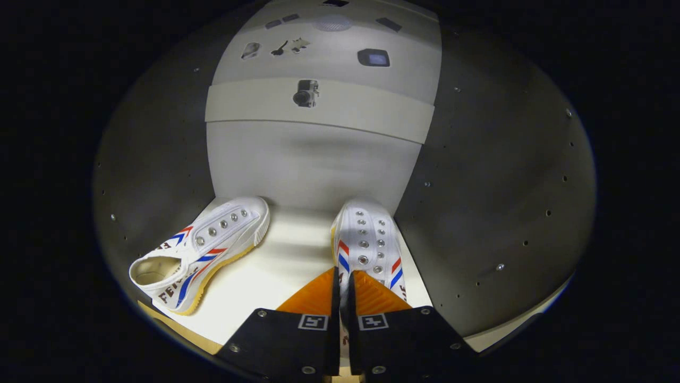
the pale cabinet floor at (287,265) distance to camera (millimeters): 187
depth to the spot at pixel (270,182) (millimeters): 257
the spot at pixel (278,152) depth estimate (millimeters): 227
the back panel at (314,160) camera distance (millimeters): 238
further back: the spot at pixel (346,185) or the side walls at (493,202): spot at pixel (346,185)
viewer distance to the spot at pixel (450,182) (millimeters): 169
the spot at pixel (215,228) vs the spot at pixel (245,239) nearer camera: spot at pixel (215,228)
